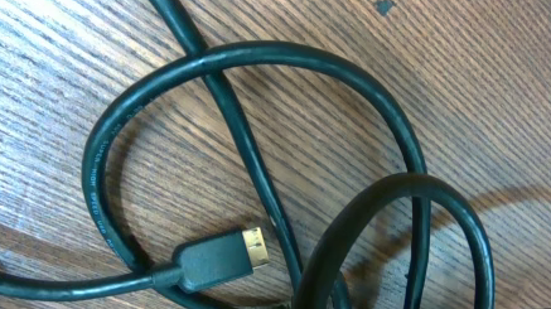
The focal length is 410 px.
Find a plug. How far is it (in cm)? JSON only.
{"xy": [218, 259], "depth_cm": 12.3}
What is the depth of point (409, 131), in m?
0.13
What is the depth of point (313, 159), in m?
0.13
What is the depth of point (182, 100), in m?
0.11
